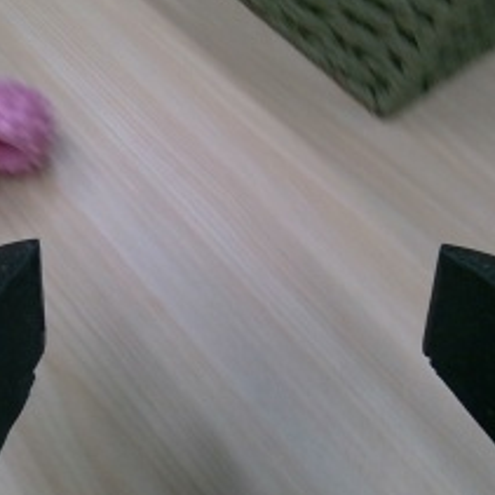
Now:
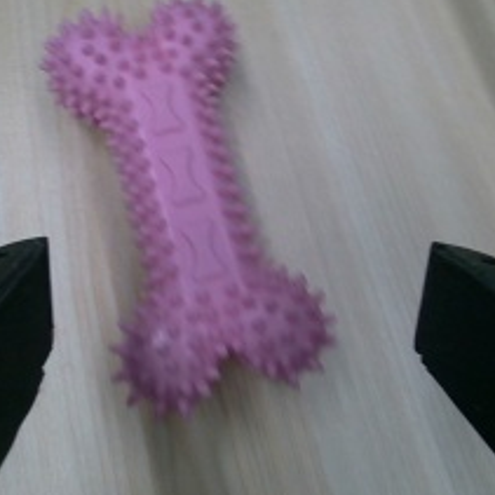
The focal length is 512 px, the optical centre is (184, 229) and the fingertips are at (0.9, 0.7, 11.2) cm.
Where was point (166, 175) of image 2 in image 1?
out of view
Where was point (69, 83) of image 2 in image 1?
out of view
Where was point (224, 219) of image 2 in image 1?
out of view
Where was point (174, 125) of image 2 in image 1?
out of view
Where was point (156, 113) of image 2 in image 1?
out of view
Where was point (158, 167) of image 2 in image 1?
out of view
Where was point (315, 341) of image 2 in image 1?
[44, 120]
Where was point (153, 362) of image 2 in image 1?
out of view
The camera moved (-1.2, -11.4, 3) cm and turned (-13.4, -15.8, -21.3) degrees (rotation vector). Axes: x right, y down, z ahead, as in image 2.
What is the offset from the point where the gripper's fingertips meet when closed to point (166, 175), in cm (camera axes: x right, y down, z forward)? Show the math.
In image 1: out of view, so can't triangulate
Depth ≈ 14.2 cm
Right of the camera = (x - centre x) × depth / focal length = (166 - 184) × 14.2 / 512 = -0.5 cm
Down from the camera = (y - centre y) × depth / focal length = (175 - 229) × 14.2 / 512 = -1.5 cm
Offset = (right, down, depth) - fingertips = (-0.5, -1.5, 14.2) - (0.9, 0.7, 11.2) = (-1.4, -2.2, 3.0) cm
Is that point where the fingertips would close? no
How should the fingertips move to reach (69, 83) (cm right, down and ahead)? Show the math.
In image 1: out of view, so can't triangulate
Depth ≈ 15.7 cm
Right of the camera = (x - centre x) × depth / focal length = (69 - 184) × 15.7 / 512 = -3.5 cm
Down from the camera = (y - centre y) × depth / focal length = (83 - 229) × 15.7 / 512 = -4.5 cm
Offset = (right, down, depth) - fingertips = (-3.5, -4.5, 15.7) - (0.9, 0.7, 11.2) = (-4.4, -5.2, 4.5) cm
Is that point where the fingertips would close? no
